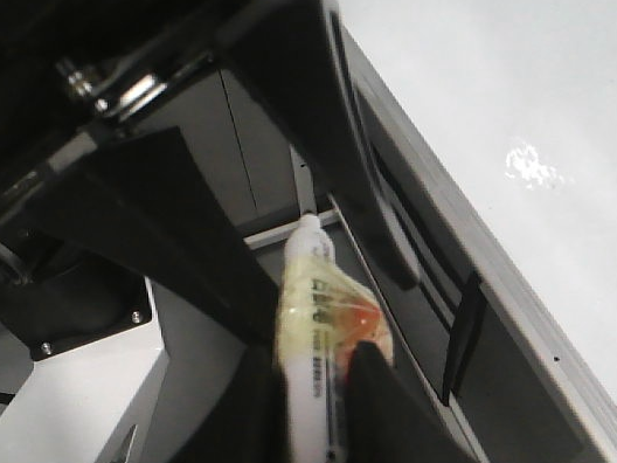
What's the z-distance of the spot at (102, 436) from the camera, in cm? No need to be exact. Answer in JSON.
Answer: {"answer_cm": 42}
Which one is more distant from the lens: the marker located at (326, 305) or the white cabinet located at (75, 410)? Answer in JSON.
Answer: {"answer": "white cabinet"}
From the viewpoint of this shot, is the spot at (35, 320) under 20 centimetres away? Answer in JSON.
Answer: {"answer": false}
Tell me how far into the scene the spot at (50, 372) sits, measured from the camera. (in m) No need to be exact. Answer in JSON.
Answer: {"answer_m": 0.43}
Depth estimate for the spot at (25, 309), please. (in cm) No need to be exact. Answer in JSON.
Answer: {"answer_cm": 40}
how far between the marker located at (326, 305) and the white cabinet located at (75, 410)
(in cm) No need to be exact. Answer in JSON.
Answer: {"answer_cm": 37}
